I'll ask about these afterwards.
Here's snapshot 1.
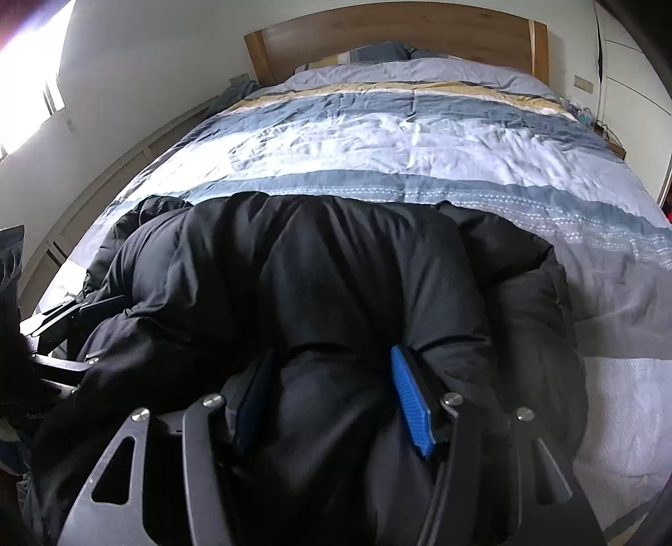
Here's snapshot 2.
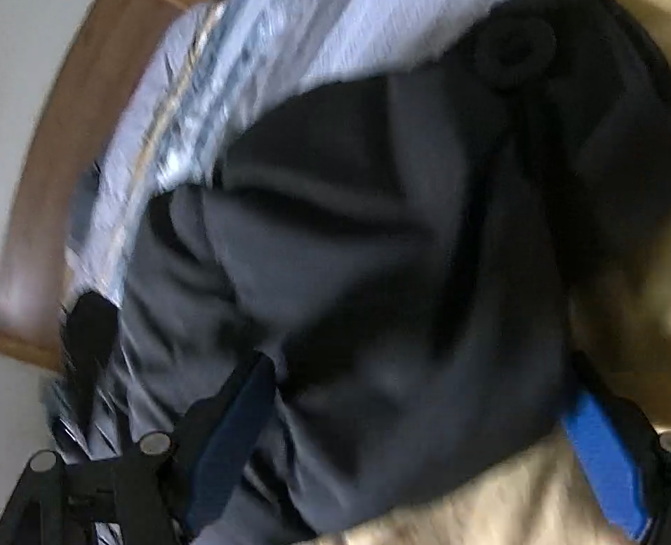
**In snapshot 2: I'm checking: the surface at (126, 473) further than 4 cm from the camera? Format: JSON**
{"value": true}

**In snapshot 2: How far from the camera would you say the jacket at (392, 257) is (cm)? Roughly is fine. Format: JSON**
{"value_cm": 9}

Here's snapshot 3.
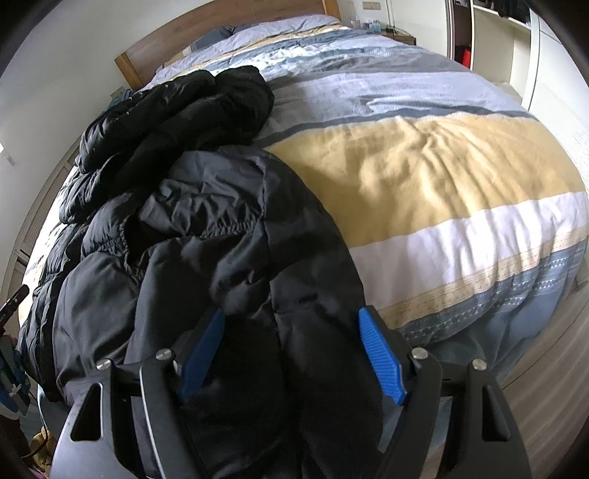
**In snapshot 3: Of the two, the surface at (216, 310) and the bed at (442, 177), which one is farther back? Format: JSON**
{"value": "bed at (442, 177)"}

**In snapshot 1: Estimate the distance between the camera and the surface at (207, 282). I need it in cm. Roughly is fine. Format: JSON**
{"value_cm": 11}

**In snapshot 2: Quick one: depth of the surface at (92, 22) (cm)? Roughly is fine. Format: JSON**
{"value_cm": 132}

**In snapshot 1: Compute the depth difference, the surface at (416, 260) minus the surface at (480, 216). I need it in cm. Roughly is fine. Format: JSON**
{"value_cm": -4}

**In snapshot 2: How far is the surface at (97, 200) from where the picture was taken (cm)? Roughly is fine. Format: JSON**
{"value_cm": 150}

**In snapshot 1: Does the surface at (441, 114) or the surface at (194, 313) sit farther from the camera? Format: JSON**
{"value": "surface at (441, 114)"}

